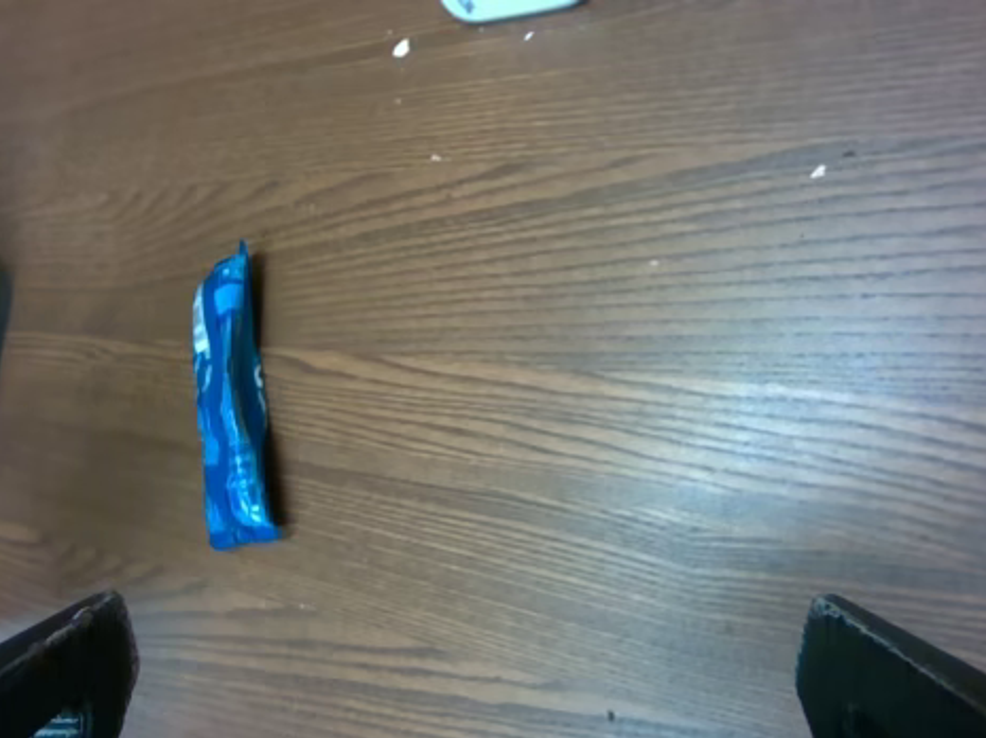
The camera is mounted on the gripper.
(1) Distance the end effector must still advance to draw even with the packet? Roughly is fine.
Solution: 314 millimeters.
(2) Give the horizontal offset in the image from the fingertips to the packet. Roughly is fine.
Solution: Left 147 millimeters.
